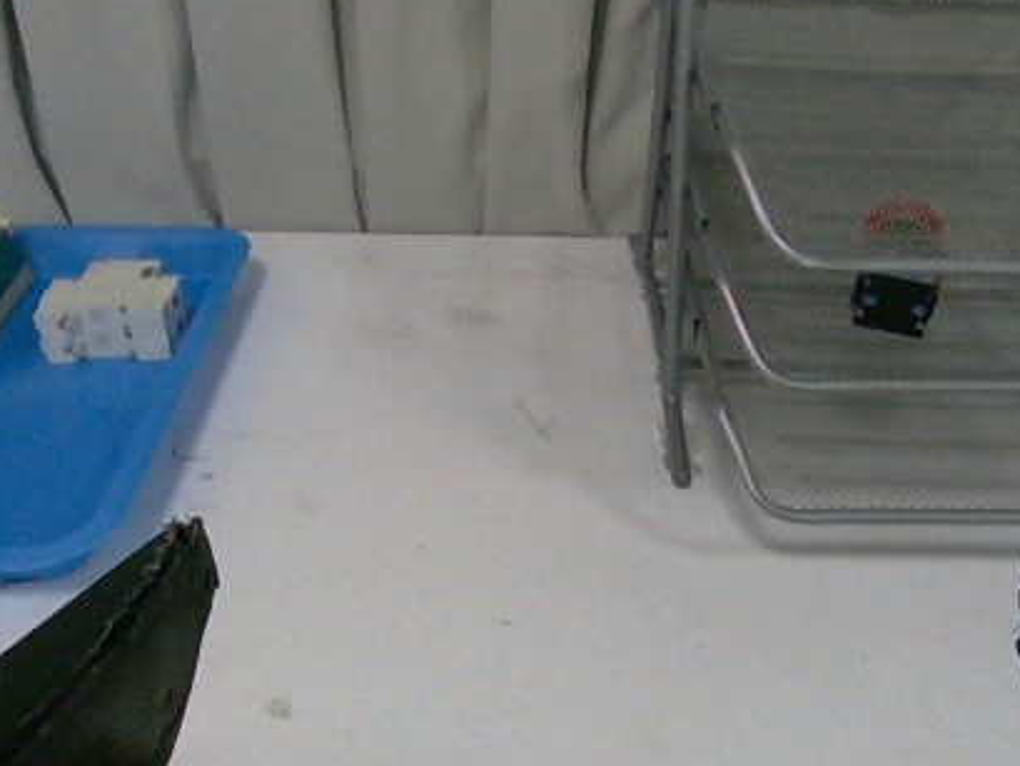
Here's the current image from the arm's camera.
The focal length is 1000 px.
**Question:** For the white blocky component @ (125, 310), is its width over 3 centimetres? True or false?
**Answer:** True

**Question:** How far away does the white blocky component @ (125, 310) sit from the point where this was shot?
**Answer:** ~59.0 centimetres

